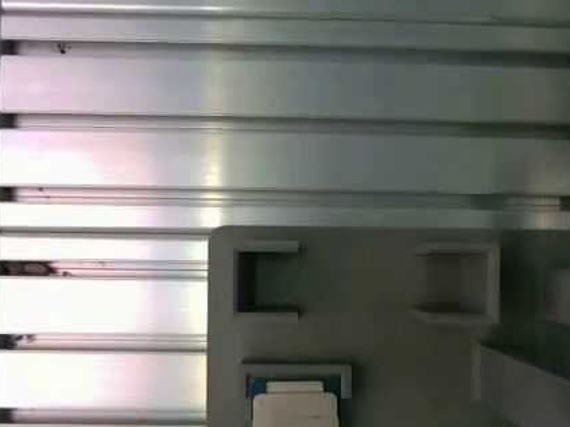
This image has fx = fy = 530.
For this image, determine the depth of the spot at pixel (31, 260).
~11.5 in
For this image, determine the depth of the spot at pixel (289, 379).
~10.4 in
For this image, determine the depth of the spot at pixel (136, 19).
~11.8 in
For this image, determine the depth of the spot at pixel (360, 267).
~11.0 in
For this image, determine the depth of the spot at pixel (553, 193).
~11.3 in
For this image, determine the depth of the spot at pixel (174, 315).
~11.3 in
